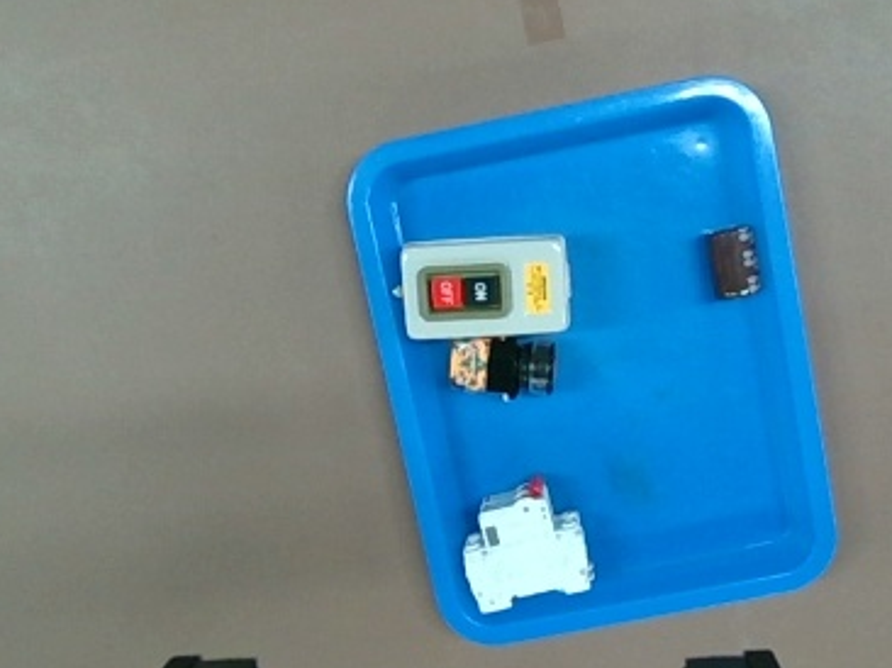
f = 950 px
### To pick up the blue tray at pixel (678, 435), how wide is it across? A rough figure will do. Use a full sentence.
For the blue tray at pixel (678, 435), the width is 0.26 m.

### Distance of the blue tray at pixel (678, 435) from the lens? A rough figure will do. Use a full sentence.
The photo places the blue tray at pixel (678, 435) at a depth of 0.63 m.

